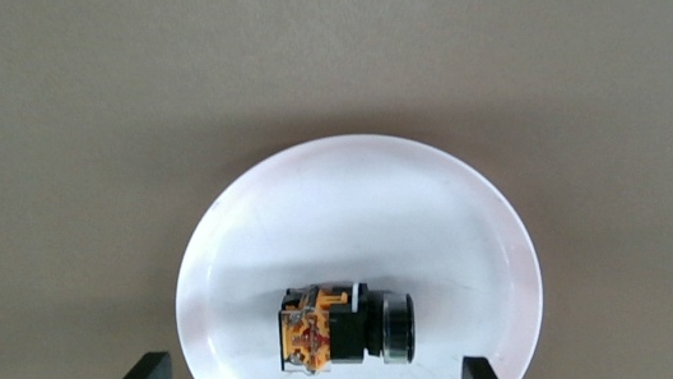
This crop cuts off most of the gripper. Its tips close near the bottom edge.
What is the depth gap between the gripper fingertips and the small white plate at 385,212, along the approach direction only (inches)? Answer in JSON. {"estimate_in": 3.8}
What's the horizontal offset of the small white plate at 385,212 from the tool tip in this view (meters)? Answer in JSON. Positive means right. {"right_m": 0.028}
